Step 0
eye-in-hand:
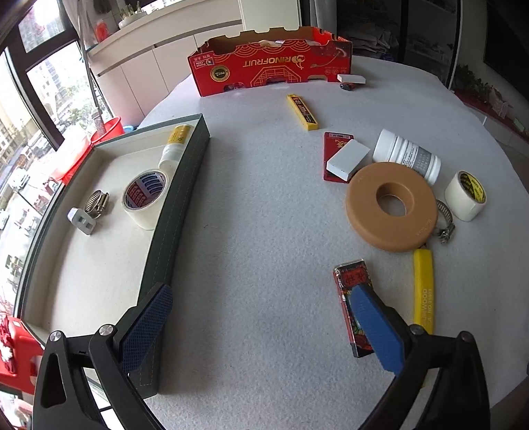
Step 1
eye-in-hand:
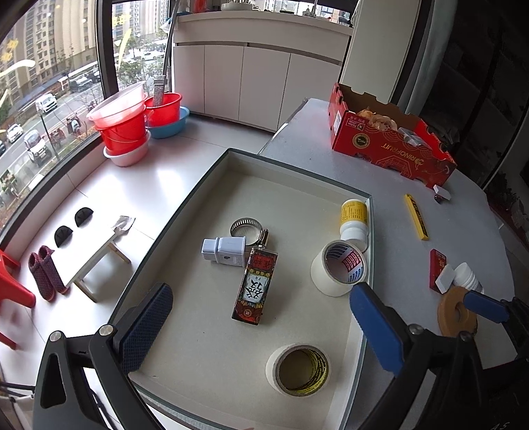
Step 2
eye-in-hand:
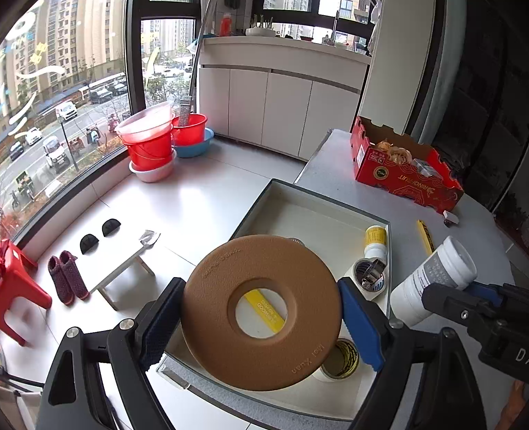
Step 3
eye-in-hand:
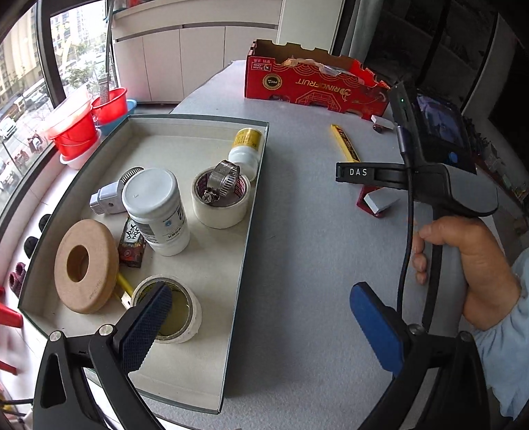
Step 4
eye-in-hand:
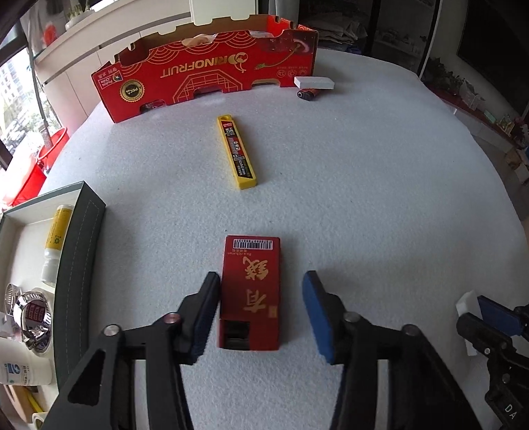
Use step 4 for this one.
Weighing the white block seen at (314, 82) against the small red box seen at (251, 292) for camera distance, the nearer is the small red box.
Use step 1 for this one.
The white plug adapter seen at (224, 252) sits 18 centimeters from the camera.
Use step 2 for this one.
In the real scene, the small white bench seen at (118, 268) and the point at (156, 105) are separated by 99 centimeters, point to point.
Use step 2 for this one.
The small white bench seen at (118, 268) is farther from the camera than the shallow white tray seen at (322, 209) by 25 centimeters.
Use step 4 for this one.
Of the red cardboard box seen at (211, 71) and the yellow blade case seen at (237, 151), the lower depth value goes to the yellow blade case.
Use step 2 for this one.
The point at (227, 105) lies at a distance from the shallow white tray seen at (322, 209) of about 135 centimeters.
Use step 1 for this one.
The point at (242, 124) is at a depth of 146 centimeters.
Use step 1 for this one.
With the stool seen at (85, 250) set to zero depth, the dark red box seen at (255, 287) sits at -35 centimeters.
